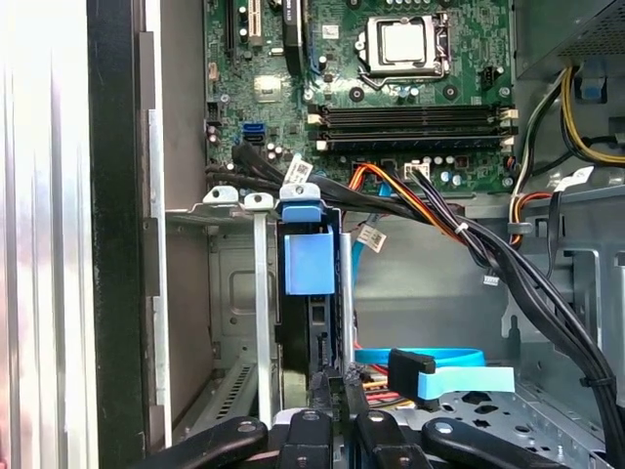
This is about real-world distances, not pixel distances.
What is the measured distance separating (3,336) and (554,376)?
17.23 inches

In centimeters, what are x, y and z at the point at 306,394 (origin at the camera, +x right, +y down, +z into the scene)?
(-0.3, 6.9, 17.1)

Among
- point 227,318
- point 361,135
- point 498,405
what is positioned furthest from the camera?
point 227,318

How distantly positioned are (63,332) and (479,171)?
37.2cm

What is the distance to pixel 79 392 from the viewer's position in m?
0.327

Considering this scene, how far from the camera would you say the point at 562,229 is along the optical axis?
0.823 feet

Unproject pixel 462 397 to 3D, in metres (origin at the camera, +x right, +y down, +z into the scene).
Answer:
(0.108, 0.114, 0.277)

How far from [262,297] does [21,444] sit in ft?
1.024

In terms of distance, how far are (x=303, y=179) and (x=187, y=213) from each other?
0.082 m

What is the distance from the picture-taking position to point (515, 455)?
9.5cm

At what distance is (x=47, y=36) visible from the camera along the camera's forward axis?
32.5 cm

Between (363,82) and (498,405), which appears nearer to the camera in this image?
(498,405)

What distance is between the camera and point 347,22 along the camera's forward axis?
1.014 ft

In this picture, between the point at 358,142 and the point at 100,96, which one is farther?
the point at 358,142

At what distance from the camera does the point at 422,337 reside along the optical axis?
0.325m

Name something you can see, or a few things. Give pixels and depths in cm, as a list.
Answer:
- metal drive cage (262, 294): 17.0 cm
- disk (311, 294): 17.1 cm

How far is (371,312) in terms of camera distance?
32.5 cm

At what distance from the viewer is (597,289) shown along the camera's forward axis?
220mm
